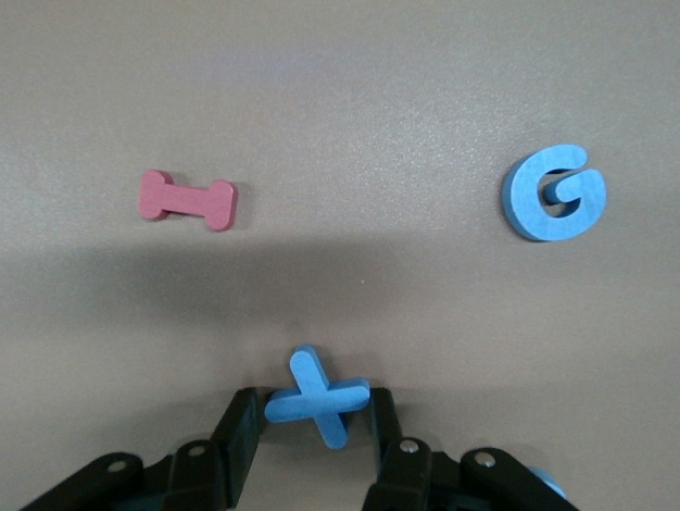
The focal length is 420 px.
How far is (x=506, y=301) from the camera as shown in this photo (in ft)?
0.494

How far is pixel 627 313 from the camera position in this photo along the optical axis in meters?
0.150

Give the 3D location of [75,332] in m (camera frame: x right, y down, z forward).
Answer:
(-0.098, 0.028, 0.154)

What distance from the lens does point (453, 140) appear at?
146 mm

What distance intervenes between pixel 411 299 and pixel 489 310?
0.094ft

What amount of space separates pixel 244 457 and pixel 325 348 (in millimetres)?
46

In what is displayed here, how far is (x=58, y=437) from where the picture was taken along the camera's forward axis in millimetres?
157

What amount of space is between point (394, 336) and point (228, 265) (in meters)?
0.065

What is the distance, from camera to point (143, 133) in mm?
147

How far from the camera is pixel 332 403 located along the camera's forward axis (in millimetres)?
145

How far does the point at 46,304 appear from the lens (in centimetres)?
15.3

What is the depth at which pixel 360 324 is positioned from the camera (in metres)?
0.152

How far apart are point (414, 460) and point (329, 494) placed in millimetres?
66

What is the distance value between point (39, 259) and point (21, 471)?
8.2cm

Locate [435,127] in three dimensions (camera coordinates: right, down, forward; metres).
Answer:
(0.033, -0.044, 0.146)

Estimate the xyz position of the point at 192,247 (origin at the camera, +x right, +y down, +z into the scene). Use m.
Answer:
(-0.053, -0.003, 0.151)

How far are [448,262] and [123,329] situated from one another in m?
0.121

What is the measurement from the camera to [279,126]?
0.147 meters
